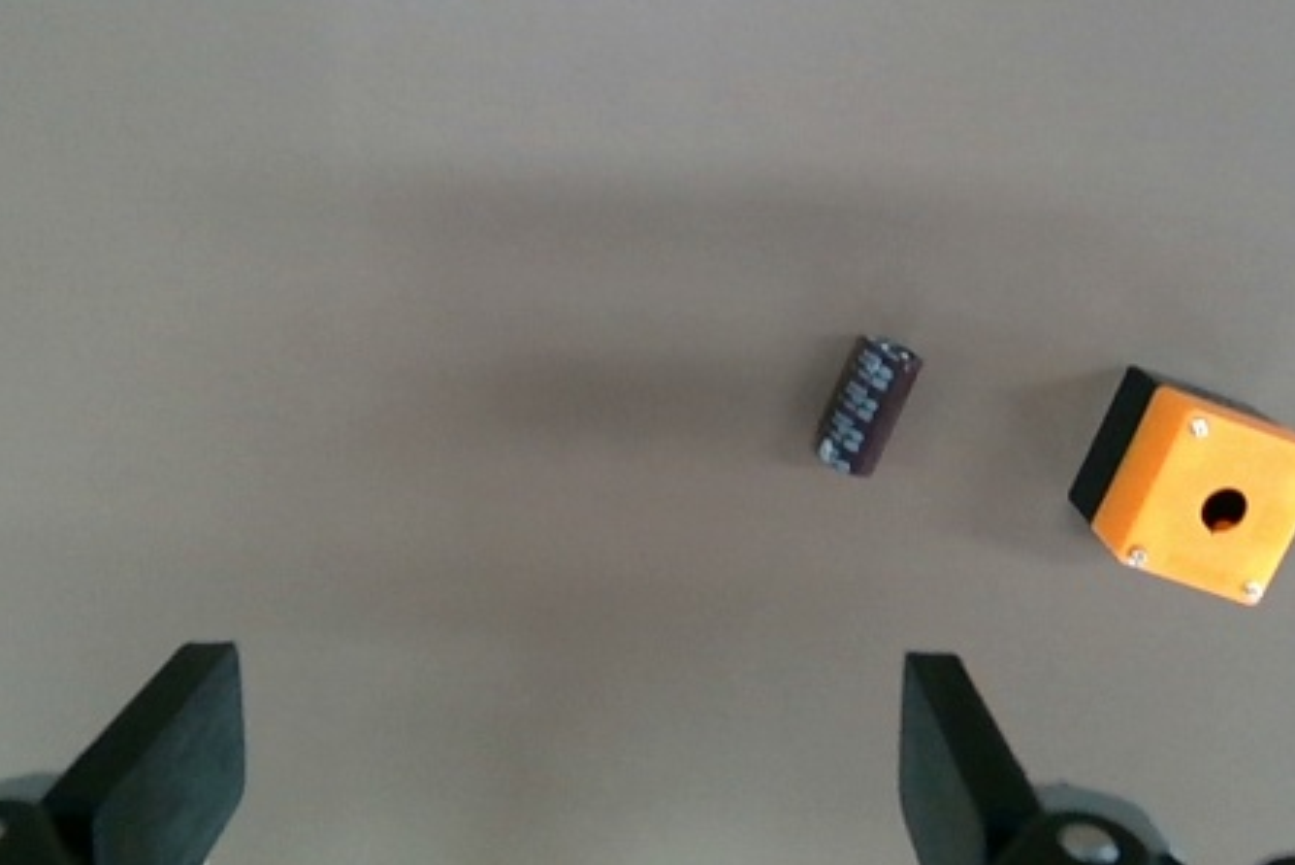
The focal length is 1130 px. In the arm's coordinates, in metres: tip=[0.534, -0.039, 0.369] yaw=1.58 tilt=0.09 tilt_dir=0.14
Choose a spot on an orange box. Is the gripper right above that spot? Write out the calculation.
Orange box: at (1194, 484)
Where the gripper would land: (615, 234)
Gap right in the picture ≈ 0.255 m
Gap up in the picture ≈ -0.107 m
Picture right, in the arm's axes = (cos(yaw), sin(yaw)) = (cos(1.58), sin(1.58)) = (-0.009, 1.000)
Picture up, in the arm's axes = (-sin(yaw), cos(yaw)) = (-1.000, -0.009)
Move = gap right × picture right + gap up × picture up = 0.255 × (-0.009, 1.000) + (-0.107) × (-1.000, -0.009) = (0.105, 0.256) m
New position = tip + move = (0.534, -0.039) + (0.105, 0.256) = (0.639, 0.217) m
Distance to move = √(0.105² + 0.256²) = 0.277 m
Lined up (within 0.02 m)? 0.277 ≥ 0.02, so no
